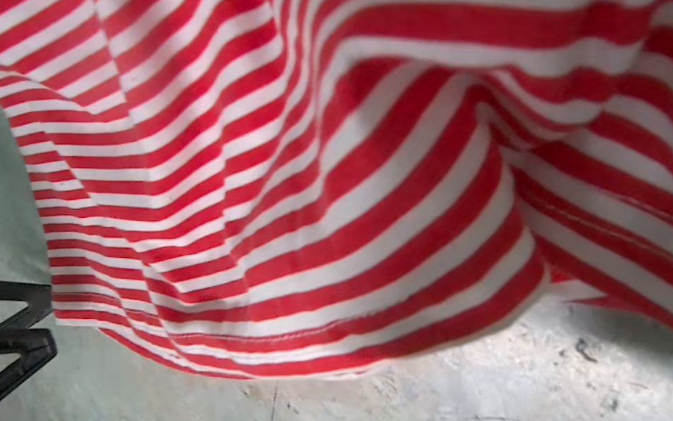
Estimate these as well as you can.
depth reading for the spot at pixel x=144, y=152 (centimeters):
17.4
depth reading for the spot at pixel x=533, y=313 (centimeters):
11.1
depth reading for the spot at pixel x=33, y=346 (centimeters):
25.4
